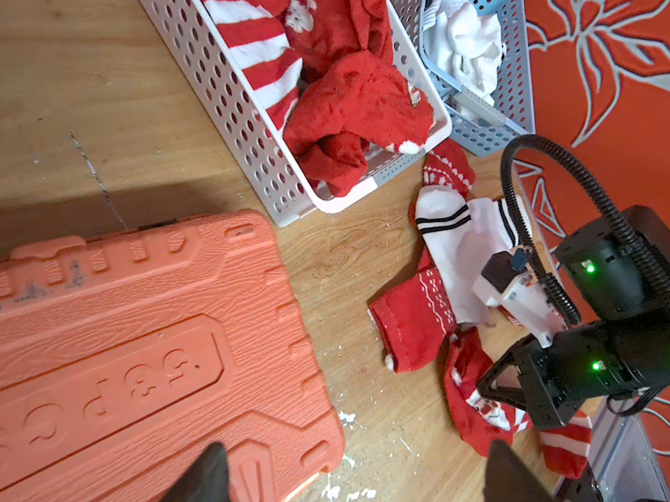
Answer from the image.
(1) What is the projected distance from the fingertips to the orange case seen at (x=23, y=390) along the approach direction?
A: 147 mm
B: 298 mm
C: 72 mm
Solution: C
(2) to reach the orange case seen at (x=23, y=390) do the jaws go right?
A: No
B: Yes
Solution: A
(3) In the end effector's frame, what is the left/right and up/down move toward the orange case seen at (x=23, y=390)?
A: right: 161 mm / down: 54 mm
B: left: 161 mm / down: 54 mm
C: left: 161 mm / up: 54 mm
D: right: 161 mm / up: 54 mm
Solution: B
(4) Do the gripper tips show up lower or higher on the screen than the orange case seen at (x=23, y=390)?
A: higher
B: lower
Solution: B
